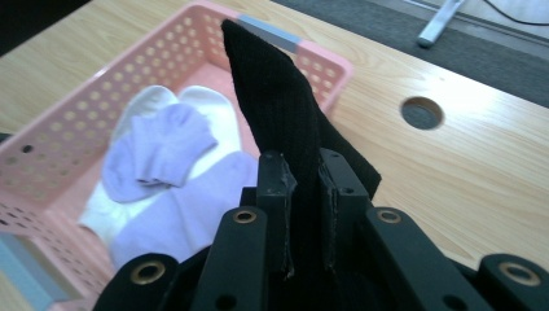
Width-wise, the lilac sock at (152,158) comes in at 12.1 centimetres.
Taking depth into account, the lilac sock at (152,158) and the basket at (52,154) are 9.2 centimetres apart.
The basket is at a depth of 27.2 centimetres.
